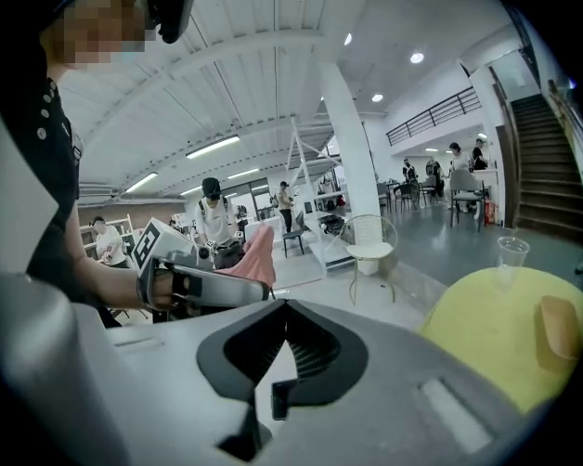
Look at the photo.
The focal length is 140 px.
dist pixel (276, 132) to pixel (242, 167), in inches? The estimated distance from pixel (242, 167) to pixel (276, 132) is 78.9 in.
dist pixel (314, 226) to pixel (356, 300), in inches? The estimated distance from pixel (356, 300) to pixel (314, 226) is 45.7 in.
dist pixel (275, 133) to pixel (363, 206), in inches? The estimated distance from pixel (363, 206) to pixel (275, 133) is 122.5 in.
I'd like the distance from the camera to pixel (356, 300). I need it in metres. The distance from the camera to pixel (356, 300) is 1.240 m.
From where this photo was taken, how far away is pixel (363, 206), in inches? Pixel (363, 206) appears at a camera distance of 56.8 in.
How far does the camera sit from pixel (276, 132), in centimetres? In this image, the depth of pixel (276, 132) is roughly 312.4 cm.
